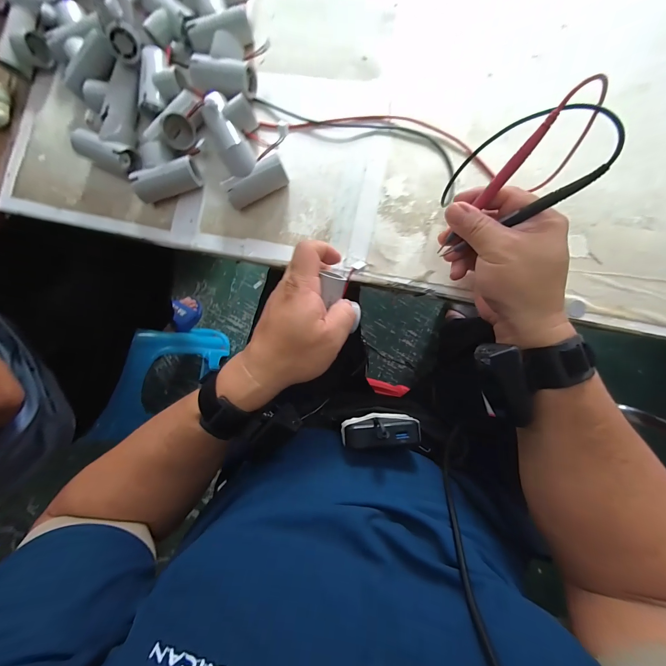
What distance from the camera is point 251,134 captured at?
352mm

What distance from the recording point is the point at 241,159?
1.076 feet

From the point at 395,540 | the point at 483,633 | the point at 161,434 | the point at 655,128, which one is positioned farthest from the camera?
the point at 655,128

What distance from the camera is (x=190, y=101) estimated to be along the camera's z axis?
1.127 ft

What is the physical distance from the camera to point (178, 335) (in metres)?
0.91

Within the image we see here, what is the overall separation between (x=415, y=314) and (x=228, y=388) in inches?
35.27

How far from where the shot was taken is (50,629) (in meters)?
0.17

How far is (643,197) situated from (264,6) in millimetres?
501

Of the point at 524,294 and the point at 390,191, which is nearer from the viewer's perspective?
the point at 524,294

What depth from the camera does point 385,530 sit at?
228mm

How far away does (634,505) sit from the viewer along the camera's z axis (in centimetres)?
21.0

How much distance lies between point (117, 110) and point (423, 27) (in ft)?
1.28

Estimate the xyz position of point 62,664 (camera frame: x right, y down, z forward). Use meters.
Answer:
(-0.137, 0.168, 0.148)

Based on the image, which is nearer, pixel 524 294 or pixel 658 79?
pixel 524 294

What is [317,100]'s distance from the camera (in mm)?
362

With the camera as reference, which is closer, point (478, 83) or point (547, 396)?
point (547, 396)

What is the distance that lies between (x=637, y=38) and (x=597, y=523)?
1.616ft

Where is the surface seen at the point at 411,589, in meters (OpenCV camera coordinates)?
(0.052, 0.171, 0.195)

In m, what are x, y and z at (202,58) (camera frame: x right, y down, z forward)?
(-0.155, -0.325, 0.344)

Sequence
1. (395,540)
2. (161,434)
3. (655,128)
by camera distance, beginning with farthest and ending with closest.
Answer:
(655,128), (161,434), (395,540)

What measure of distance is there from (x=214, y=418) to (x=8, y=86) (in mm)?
557

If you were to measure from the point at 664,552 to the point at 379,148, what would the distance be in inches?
16.97

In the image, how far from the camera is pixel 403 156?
33.9 centimetres
